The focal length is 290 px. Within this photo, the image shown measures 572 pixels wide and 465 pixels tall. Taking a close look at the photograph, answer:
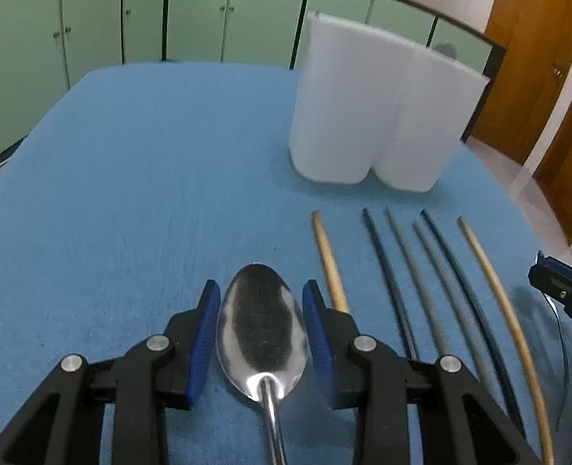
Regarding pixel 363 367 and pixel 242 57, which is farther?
pixel 242 57

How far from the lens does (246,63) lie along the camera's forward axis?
1.610m

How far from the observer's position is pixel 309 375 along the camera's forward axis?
0.121 metres

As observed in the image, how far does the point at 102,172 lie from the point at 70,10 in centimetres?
137.5

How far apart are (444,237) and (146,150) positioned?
245mm

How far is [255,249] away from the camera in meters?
0.164

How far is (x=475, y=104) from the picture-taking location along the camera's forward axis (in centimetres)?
18.2

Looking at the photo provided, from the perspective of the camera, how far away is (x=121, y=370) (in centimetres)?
6.1

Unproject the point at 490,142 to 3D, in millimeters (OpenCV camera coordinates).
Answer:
(1771, -736, 1966)

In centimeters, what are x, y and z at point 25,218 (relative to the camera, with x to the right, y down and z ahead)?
(-17.2, -0.7, 13.6)

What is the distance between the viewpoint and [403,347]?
0.455ft

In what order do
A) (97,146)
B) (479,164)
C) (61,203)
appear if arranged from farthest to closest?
(479,164)
(97,146)
(61,203)

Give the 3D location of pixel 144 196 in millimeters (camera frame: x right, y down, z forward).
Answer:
(-92, -23, 173)

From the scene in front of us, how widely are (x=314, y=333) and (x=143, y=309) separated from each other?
8.2 centimetres

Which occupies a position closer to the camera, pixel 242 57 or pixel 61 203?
pixel 61 203

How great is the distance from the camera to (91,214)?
0.153 metres

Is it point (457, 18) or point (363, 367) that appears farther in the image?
point (457, 18)

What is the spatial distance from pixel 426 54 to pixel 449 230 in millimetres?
137

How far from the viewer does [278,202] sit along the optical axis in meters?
0.194

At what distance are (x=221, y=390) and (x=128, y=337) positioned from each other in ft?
0.158

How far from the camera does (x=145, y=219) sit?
0.161 metres

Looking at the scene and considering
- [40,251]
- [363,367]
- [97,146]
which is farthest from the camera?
[97,146]

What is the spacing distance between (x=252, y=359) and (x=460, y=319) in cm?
13.6
